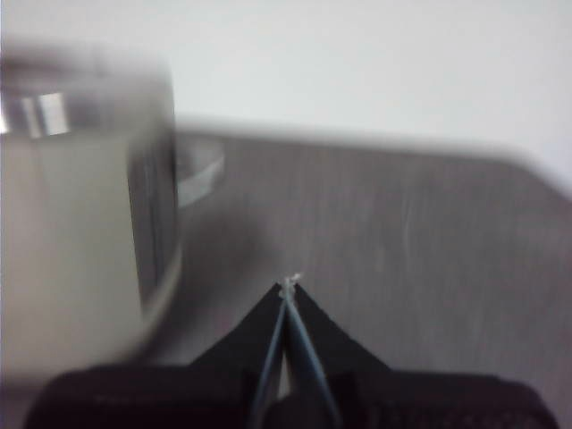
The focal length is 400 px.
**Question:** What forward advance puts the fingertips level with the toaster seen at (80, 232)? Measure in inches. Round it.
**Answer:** To be level with the toaster seen at (80, 232), the gripper must still advance 2 inches.

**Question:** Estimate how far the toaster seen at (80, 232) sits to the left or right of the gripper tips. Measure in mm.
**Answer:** For the fingers to line up with the toaster seen at (80, 232), the hand should shift 100 millimetres to the left.

